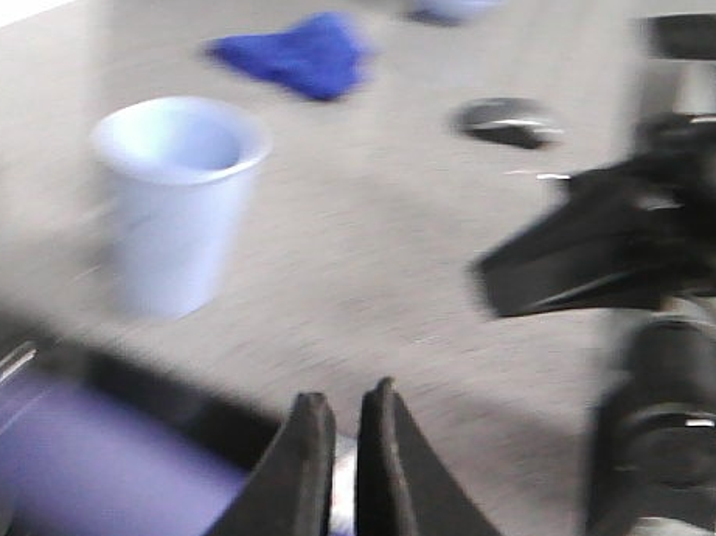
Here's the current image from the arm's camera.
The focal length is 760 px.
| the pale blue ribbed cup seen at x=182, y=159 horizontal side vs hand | Left |
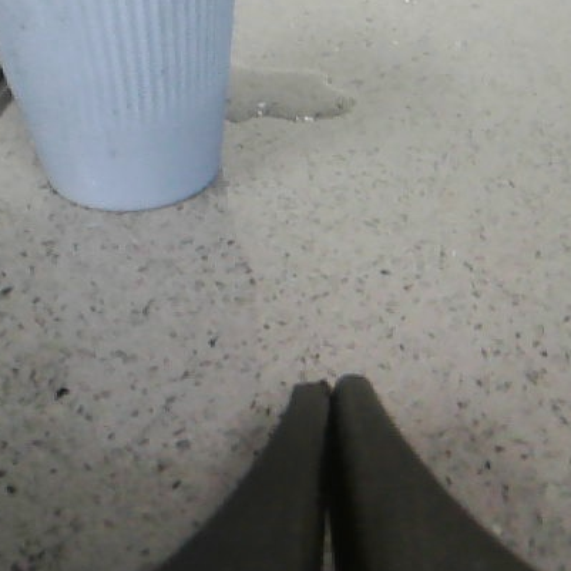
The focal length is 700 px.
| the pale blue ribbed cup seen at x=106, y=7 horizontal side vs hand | Left |
